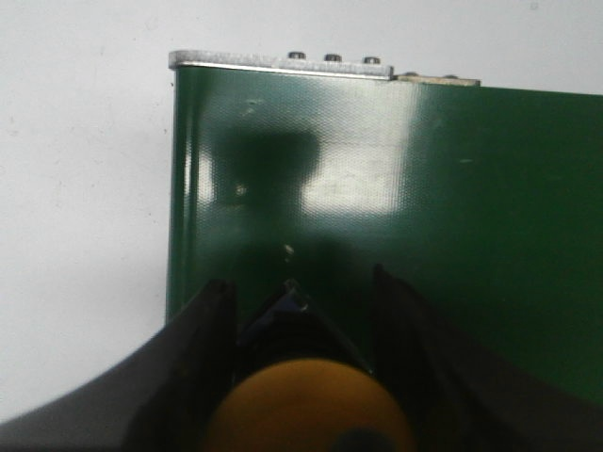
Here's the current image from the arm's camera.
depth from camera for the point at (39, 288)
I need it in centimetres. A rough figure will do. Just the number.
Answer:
24
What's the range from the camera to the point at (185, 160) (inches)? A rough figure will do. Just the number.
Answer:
7
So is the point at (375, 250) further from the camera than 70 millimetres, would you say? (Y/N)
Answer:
Y.
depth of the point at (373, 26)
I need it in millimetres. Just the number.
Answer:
233
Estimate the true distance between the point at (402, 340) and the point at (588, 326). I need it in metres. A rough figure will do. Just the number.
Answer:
0.11
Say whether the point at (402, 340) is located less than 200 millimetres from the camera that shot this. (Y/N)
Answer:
Y.
